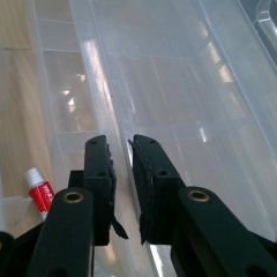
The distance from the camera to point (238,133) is 253 millimeters.
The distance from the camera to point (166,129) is 225 millimeters.
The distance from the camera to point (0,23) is 306 millimeters.
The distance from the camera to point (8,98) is 268 millimeters.
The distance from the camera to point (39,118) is 276 millimeters.
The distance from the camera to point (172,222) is 79 millimeters.
